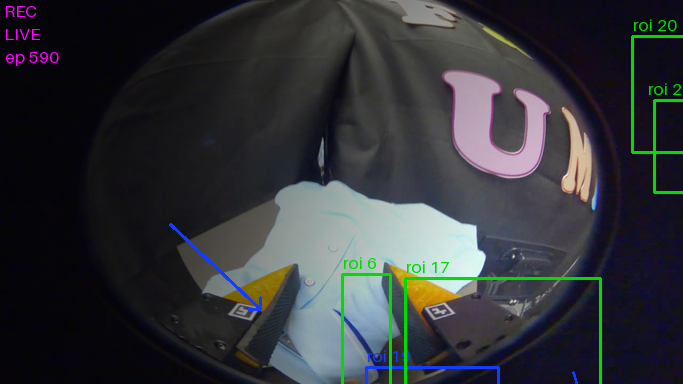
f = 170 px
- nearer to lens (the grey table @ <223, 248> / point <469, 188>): the grey table @ <223, 248>
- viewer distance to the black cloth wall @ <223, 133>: 9 inches
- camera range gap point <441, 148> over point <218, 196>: 5 inches
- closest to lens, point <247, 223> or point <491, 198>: point <247, 223>
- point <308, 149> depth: 15 inches
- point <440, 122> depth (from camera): 14 inches
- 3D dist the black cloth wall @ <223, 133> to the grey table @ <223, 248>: 8 inches
